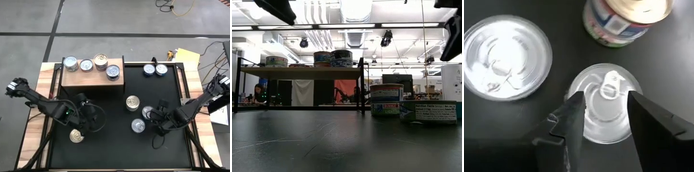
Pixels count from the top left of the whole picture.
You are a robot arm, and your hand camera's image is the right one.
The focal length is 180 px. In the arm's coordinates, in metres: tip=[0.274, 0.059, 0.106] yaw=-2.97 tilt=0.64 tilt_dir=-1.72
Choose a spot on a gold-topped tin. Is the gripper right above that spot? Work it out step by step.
Gold-topped tin: pixel (632, 3)
Spot straight below the gripper: (579, 107)
Offset right in the image ≈ 0.041 m
Offset up in the image ≈ 0.102 m
Image right, in the arm's axes = (cos(yaw), sin(yaw)) = (cos(-2.97), sin(-2.97)) = (-0.985, -0.171)
Image up, in the arm's axes = (-sin(yaw), cos(yaw)) = (0.171, -0.985)
Move = offset right · image right + offset up · image up = 0.041 · (-0.985, -0.171) + 0.102 · (0.171, -0.985) = (-0.023, -0.107) m
Target = tip + move = (0.274, 0.059) + (-0.023, -0.107) = (0.251, -0.048) m
Distance to move = √((-0.023)² + (-0.107)²) = 0.109 m
Lined up (within 0.02 m)? 0.109 ≥ 0.02, so no
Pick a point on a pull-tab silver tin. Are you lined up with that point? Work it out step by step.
Pull-tab silver tin: pixel (604, 101)
Spot straight below the gripper: (579, 107)
Offset right in the image ≈ 0.023 m
Offset up in the image ≈ 0.005 m
Image right, in the arm's axes = (cos(yaw), sin(yaw)) = (cos(-2.97), sin(-2.97)) = (-0.985, -0.171)
Image up, in the arm's axes = (-sin(yaw), cos(yaw)) = (0.171, -0.985)
Move = offset right · image right + offset up · image up = 0.023 · (-0.985, -0.171) + 0.005 · (0.171, -0.985) = (-0.022, -0.009) m
Target = tip + move = (0.274, 0.059) + (-0.022, -0.009) = (0.252, 0.050) m
Distance to move = √((-0.022)² + (-0.009)²) = 0.024 m
Lined up (within 0.02 m)? 0.024 ≥ 0.02, so no
